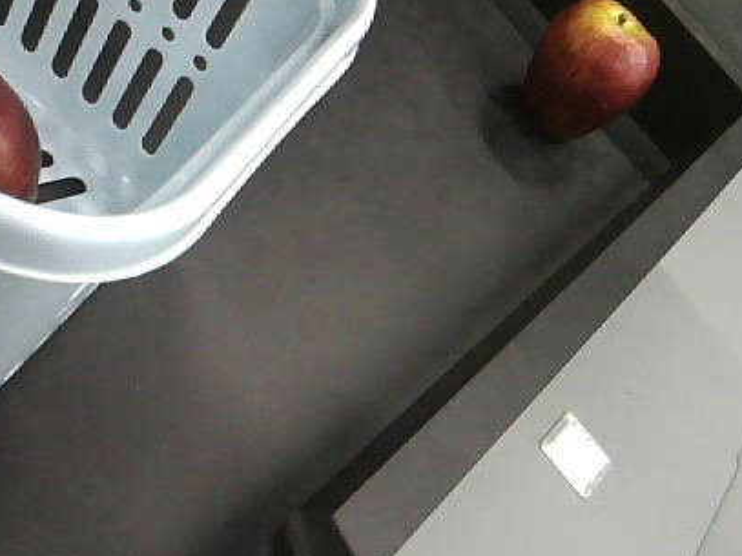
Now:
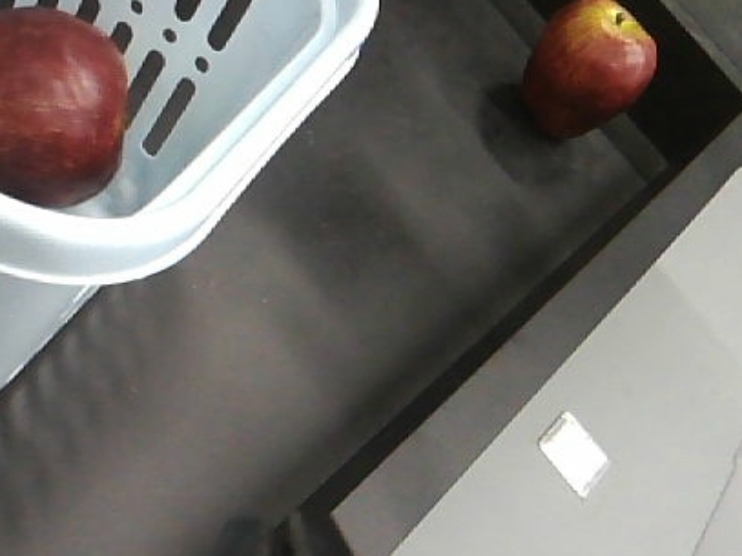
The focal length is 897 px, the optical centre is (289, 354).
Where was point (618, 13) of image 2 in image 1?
[621, 14]
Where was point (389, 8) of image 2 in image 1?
[390, 7]
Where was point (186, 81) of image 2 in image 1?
[185, 79]
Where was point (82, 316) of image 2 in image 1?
[83, 313]
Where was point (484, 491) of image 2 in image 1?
[486, 492]
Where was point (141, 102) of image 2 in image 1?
[140, 101]
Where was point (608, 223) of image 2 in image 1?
[610, 223]
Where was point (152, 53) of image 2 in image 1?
[150, 51]
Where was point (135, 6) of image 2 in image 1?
[134, 4]
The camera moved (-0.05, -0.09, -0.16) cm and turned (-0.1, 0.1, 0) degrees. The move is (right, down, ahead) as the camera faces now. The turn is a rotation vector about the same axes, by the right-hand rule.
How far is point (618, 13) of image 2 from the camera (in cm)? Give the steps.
Match in image 1: (621, 14)
Lens distortion: small
With the camera's turn undone = (621, 14) rotated by (0.1, -0.1, 0) degrees = (619, 12)
Shift in x = 619 - 618 = 1 px, too small to triangulate
Depth ~ 56.1 cm
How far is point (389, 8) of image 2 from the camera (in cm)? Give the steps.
Match in image 1: (390, 7)
Lens distortion: small
With the camera's turn undone = (390, 7) rotated by (0.1, -0.1, 0) degrees = (388, 5)
Shift in y = 5 - 8 = -3 px, too small to triangulate
Depth ~ 59.2 cm
